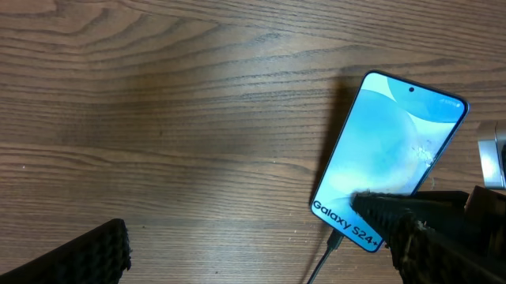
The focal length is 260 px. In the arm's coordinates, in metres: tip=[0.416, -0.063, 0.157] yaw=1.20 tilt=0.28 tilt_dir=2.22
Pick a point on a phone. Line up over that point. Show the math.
Phone: pixel (406, 115)
Spot straight below the gripper: (228, 140)
Error right in the picture ≈ 0.132 m
Error up in the picture ≈ 0.033 m
Picture right, in the arm's axes = (cos(yaw), sin(yaw)) = (cos(1.20), sin(1.20)) = (0.362, 0.932)
Picture up, in the arm's axes = (-sin(yaw), cos(yaw)) = (-0.932, 0.362)
Move = error right × picture right + error up × picture up = 0.132 × (0.362, 0.932) + 0.033 × (-0.932, 0.362) = (0.017, 0.135) m
New position = tip + move = (0.416, -0.063) + (0.017, 0.135) = (0.433, 0.072) m
Length of the move = √(0.017² + 0.135²) = 0.136 m
Lined up before the move (within 0.02 m)? 0.136 ≥ 0.02, so no
